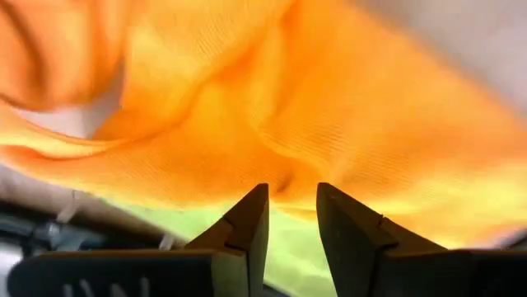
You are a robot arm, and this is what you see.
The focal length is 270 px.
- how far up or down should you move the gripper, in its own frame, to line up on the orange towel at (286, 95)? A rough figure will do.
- up by 3 cm
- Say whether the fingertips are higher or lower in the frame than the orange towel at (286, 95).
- lower
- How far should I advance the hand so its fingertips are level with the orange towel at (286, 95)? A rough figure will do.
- 6 cm
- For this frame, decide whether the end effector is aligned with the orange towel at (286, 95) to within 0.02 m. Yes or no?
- no
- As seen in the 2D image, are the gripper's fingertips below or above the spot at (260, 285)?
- above
